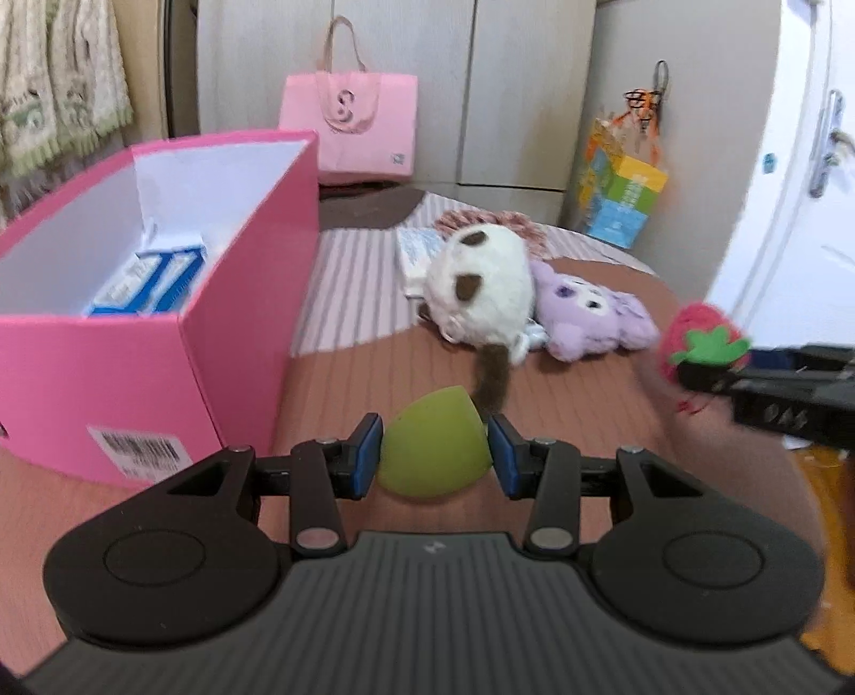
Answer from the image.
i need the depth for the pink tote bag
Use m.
Approx. 0.790 m.

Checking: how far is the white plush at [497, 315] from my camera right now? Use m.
Approx. 0.241 m.

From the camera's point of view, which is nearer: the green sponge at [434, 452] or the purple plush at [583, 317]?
The green sponge.

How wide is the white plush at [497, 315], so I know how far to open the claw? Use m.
Approx. 0.071 m.

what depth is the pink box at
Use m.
Approx. 0.102 m.

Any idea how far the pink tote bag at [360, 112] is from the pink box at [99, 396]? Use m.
Approx. 0.859 m.

